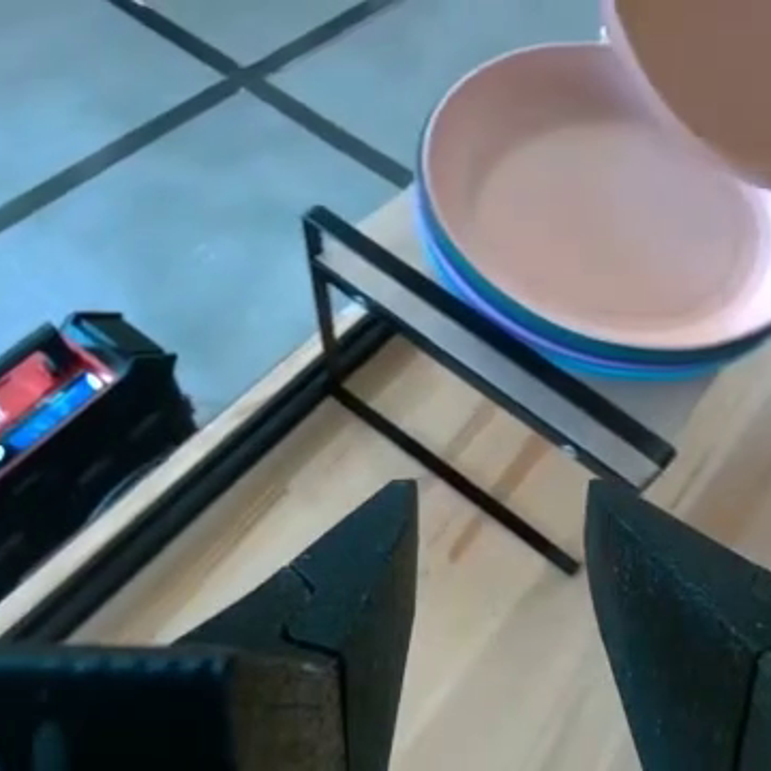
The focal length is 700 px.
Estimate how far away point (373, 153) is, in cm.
192.6
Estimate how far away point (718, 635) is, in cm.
6.5
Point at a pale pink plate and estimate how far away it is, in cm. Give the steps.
Pixel: (602, 221)
Endpoints: (448, 93), (769, 325)
Apparent span = sqrt((769 - 448)**2 + (325 - 93)**2) = 396 px
Actual span ~ 18.8 cm
Depth = focal length * actual span / apparent span = 700 * 18.8 / 396 = 33.2 cm
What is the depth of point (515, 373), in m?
0.316
